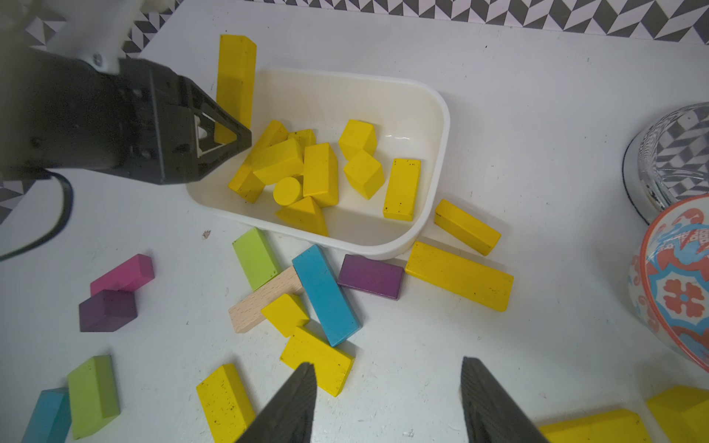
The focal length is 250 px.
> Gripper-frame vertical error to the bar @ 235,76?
up 0.103 meters
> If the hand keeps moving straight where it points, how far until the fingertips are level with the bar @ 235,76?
around 0.194 meters
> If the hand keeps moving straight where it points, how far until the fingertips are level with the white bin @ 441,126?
around 0.184 meters
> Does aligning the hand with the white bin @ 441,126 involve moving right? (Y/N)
Y
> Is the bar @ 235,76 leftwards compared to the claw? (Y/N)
Y
